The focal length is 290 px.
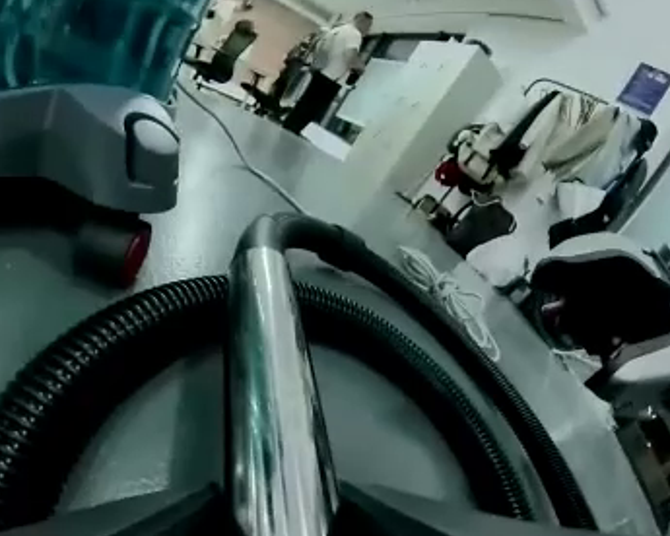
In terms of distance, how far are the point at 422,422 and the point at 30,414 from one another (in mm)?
247

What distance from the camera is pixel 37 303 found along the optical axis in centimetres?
11.3

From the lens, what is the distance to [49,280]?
0.129 meters

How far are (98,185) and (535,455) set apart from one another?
39.4 centimetres

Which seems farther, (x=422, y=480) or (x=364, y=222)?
(x=364, y=222)

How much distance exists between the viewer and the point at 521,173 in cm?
197.9

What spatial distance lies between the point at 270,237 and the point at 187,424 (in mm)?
107

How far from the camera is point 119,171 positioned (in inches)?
5.17

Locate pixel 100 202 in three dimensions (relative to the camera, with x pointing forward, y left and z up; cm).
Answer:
(13.1, 12.3, 4.2)

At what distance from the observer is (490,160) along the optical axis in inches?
82.06

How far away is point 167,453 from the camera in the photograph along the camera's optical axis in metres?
0.099

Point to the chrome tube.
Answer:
(274,412)

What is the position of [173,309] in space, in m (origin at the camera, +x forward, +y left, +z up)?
(0.129, 0.078, -0.018)

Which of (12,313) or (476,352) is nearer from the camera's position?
(12,313)

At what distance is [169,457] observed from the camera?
0.098 meters

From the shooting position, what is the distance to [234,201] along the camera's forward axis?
38.1 cm

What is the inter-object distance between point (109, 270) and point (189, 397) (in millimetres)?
91

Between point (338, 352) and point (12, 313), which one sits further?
point (338, 352)
